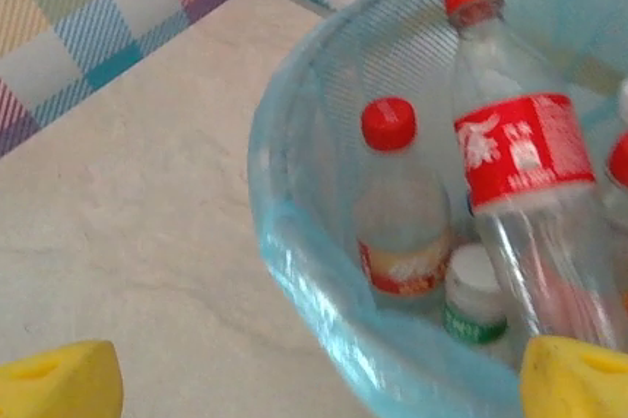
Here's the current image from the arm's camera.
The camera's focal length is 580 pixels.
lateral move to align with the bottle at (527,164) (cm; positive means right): 9.7
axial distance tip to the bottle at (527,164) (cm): 16.6
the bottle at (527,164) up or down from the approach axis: down
